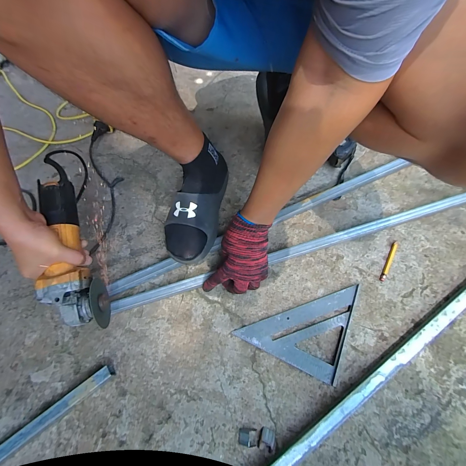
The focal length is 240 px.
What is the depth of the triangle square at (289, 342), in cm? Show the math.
Edge pixels: (232, 331), (347, 331)
True size ≈ 21.0 cm
Size in pixels = 347 - 232 = 115 px
Depth = focal length × true size / size in pixels = 240 × 21.0 / 115 = 43.8 cm
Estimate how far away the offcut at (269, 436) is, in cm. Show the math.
Edge pixels: (268, 428), (268, 449)
True size ≈ 3.1 cm
Size in pixels = 449 - 428 = 21 px
Depth = focal length × true size / size in pixels = 240 × 3.1 / 21 = 35.4 cm
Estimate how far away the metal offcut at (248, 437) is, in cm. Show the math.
Edge pixels: (247, 427), (247, 447)
True size ≈ 3.0 cm
Size in pixels = 447 - 427 = 20 px
Depth = focal length × true size / size in pixels = 240 × 3.0 / 20 = 36.0 cm
